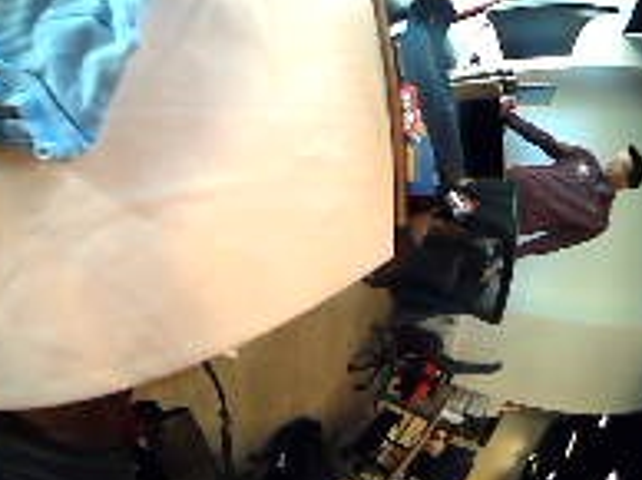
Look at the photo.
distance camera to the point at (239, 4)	16.9cm
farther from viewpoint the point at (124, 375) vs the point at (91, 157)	the point at (124, 375)
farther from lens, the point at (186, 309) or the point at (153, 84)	the point at (186, 309)
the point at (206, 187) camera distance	19.3cm
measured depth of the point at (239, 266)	23.4cm
